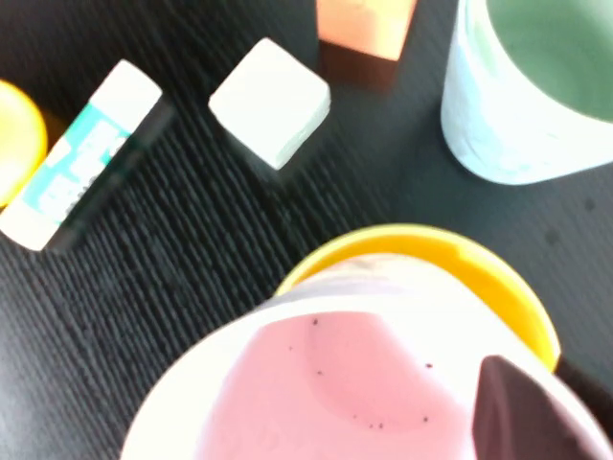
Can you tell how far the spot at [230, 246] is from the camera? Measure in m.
0.251 m
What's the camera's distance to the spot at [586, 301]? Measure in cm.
24.2 cm
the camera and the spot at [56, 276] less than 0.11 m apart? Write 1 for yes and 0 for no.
0
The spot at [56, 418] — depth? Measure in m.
0.248 m
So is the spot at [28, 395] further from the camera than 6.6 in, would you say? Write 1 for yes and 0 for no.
1
